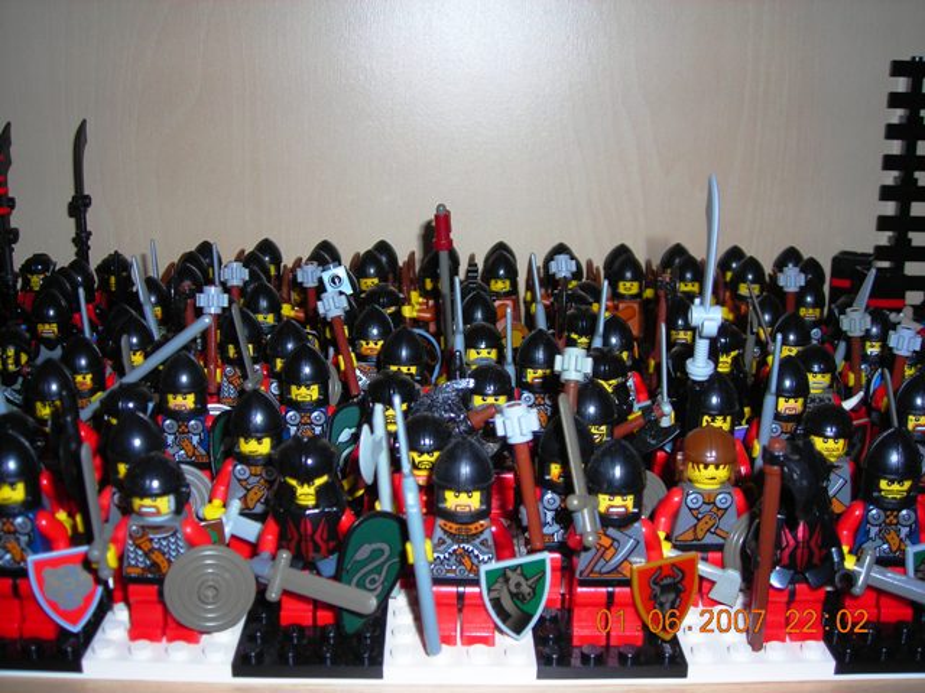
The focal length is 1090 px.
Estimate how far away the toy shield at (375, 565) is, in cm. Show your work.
Edges: (375, 511), (354, 633)
Physical span ≈ 2.7 cm
Apparent span = sqrt((375 - 354)^2 + (633 - 511)^2) = 124 px
Depth = focal length * physical span / apparent span = 1090 * 2.7 / 124 = 23.7 cm
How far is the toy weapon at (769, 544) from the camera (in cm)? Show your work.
Edges: (775, 437), (755, 652)
Physical span ≈ 4.6 cm
Apparent span = sqrt((775 - 755)^2 + (652 - 437)^2) = 216 px
Depth = focal length * physical span / apparent span = 1090 * 4.6 / 216 = 23.2 cm
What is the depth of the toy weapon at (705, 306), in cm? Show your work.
Edges: (712, 174), (702, 382)
Physical span ≈ 5.6 cm
Apparent span = sqrt((712 - 702)^2 + (382 - 174)^2) = 208 px
Depth = focal length * physical span / apparent span = 1090 * 5.6 / 208 = 29.3 cm
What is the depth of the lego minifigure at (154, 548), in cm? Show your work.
Edges: (163, 452), (141, 641)
Physical span ≈ 4.1 cm
Apparent span = sqrt((163 - 141)^2 + (641 - 452)^2) = 190 px
Depth = focal length * physical span / apparent span = 1090 * 4.1 / 190 = 23.5 cm
